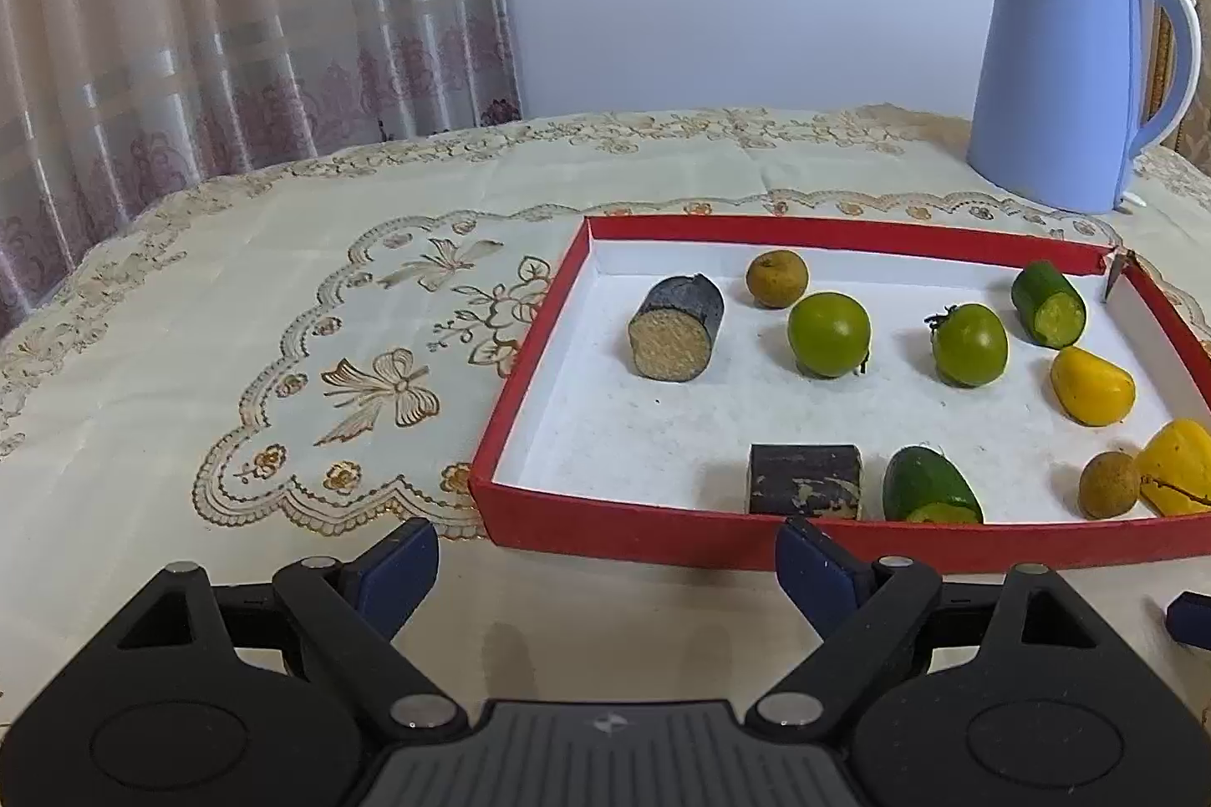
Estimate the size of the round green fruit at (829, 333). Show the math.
True span ~ 3.5 cm
Edge pixels: (829, 291), (829, 377)
Apparent span = 377 - 291 = 86 px
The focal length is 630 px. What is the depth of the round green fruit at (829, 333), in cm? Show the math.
Depth = focal length * true span / apparent span = 630 * 3.5 / 86 = 25.6 cm
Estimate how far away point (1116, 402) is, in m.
0.20
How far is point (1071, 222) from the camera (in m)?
0.37
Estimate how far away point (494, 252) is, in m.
0.37
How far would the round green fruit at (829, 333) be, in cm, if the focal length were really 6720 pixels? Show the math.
Depth = focal length * true span / apparent span = 6720 * 3.5 / 86 = 273.5 cm
